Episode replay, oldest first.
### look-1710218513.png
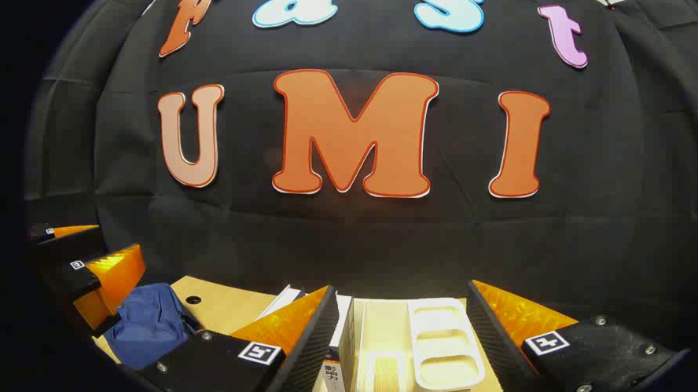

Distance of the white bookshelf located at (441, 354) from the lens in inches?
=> 11.7 in
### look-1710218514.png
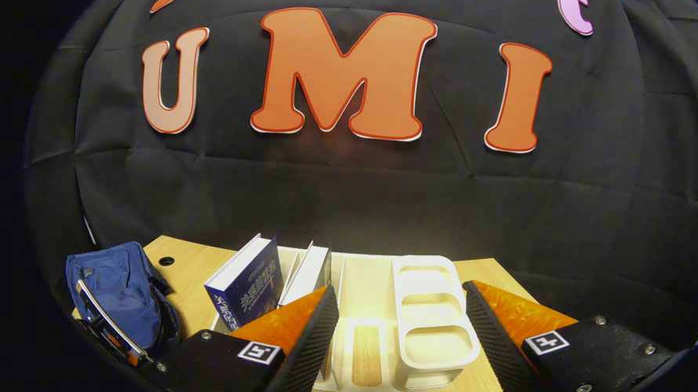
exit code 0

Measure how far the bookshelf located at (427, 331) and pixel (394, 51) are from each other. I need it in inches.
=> 20.7 in
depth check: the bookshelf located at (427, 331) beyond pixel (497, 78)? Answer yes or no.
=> no
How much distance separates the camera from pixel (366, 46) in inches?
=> 15.9 in
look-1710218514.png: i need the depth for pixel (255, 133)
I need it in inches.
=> 19.9 in
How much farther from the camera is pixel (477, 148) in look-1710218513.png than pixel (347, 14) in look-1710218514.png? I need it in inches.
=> 4.6 in
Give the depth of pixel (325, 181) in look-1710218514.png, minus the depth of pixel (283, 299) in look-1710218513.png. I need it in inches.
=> 7.3 in
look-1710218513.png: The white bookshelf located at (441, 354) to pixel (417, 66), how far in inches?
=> 25.0 in
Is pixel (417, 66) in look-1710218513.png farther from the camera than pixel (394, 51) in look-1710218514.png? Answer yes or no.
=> yes
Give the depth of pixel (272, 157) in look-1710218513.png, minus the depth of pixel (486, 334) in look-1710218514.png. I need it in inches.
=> 18.6 in
